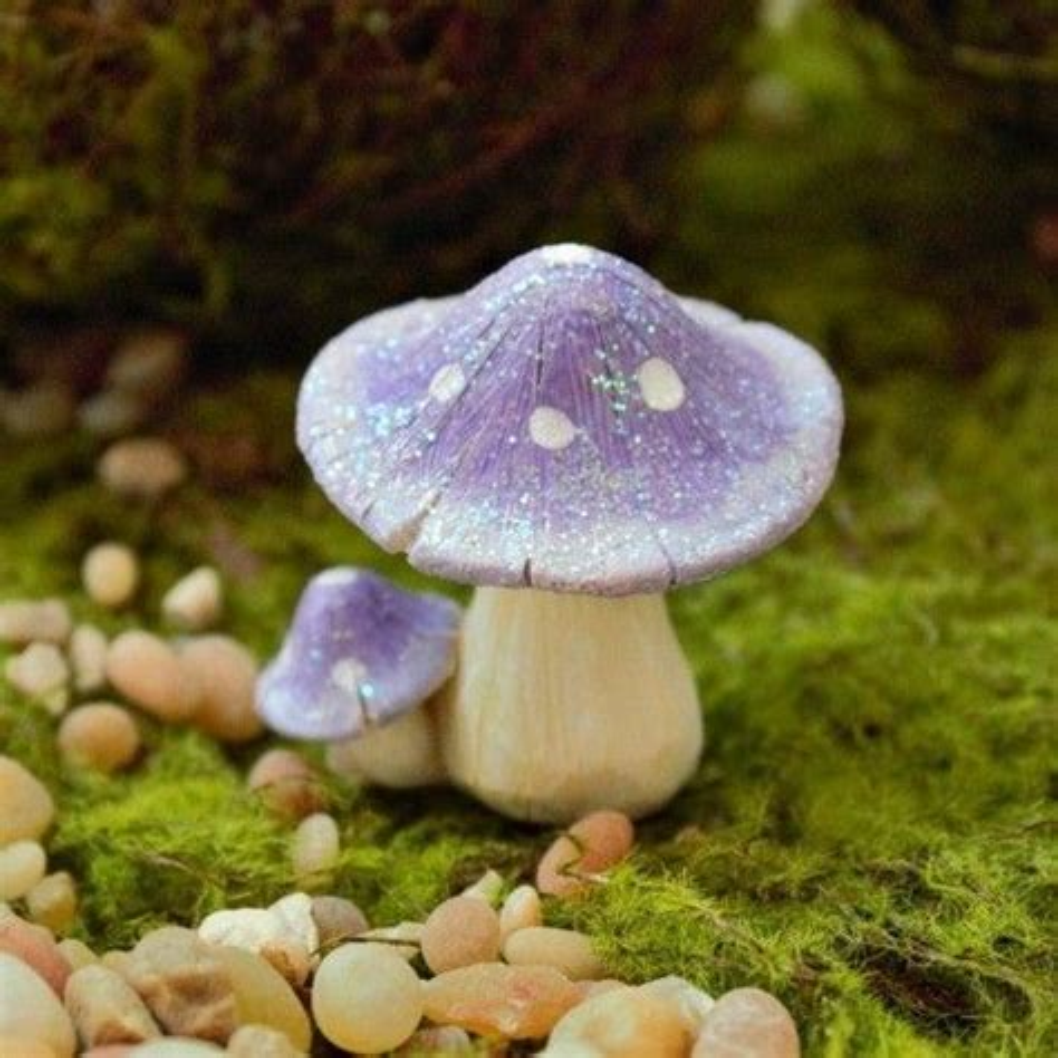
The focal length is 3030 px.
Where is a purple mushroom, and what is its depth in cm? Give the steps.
Pixel: (572, 501)
Opposite edges: (563, 246), (581, 809)
Span in the image = sqrt((581 - 563)^2 + (809 - 246)^2) = 563 px
Real span: about 5.0 cm
Distance = focal length * real span / span in the image = 3030 * 5.0 / 563 = 26.9 cm
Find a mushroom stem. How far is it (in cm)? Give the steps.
Pixel: (570, 706)
Opposite edges: (445, 690), (699, 722)
Span in the image = sqrt((699 - 445)^2 + (722 - 690)^2) = 256 px
Real span: about 2.4 cm
Distance = focal length * real span / span in the image = 3030 * 2.4 / 256 = 28.4 cm
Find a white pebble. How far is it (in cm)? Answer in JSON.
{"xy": [141, 467], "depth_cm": 33.6}
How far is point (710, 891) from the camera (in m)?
0.270
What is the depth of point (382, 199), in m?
0.325
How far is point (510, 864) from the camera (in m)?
0.281
